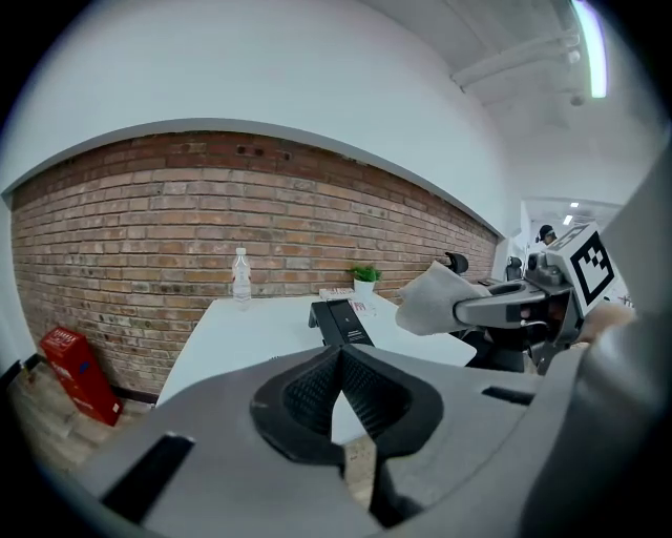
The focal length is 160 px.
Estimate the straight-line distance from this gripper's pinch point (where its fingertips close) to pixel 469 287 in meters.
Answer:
0.161

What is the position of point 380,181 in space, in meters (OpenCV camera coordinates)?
(0.237, -0.484, 0.800)

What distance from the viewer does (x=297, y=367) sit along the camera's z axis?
0.075m

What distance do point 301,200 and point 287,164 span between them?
17.2 centimetres

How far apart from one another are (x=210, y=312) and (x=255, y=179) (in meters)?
0.548

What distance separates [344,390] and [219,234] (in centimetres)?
69.3

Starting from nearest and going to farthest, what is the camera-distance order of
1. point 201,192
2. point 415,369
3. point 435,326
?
point 415,369 < point 435,326 < point 201,192

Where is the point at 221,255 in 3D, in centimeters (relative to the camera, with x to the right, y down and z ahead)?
(-47.6, -5.1, 56.2)

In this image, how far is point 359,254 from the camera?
834 mm

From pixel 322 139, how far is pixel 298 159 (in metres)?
0.146

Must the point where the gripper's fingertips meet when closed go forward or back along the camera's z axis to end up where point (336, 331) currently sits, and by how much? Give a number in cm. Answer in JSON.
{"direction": "forward", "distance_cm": 27.4}

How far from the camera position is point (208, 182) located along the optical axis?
19.03 inches

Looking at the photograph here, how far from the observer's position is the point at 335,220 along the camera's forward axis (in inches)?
29.19

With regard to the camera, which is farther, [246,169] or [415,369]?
[246,169]

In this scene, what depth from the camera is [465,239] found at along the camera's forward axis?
4.360 ft

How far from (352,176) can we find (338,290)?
58.1 cm

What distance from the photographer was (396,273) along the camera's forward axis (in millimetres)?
978

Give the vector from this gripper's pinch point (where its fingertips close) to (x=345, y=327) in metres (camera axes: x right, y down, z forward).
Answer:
(0.014, 0.102, 0.292)

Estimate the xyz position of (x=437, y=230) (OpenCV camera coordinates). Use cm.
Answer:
(76.7, -29.2, 109.1)

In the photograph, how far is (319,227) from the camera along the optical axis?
71.6 cm

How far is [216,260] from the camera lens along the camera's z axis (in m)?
0.557

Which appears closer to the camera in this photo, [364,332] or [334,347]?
[334,347]

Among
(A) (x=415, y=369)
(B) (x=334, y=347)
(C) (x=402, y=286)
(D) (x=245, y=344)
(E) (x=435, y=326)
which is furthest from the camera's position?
(C) (x=402, y=286)

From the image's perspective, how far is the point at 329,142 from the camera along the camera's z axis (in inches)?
21.56

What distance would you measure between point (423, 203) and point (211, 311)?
130.9cm

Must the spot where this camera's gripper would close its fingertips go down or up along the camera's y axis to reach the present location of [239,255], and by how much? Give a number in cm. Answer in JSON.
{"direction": "up", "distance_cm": 9.7}
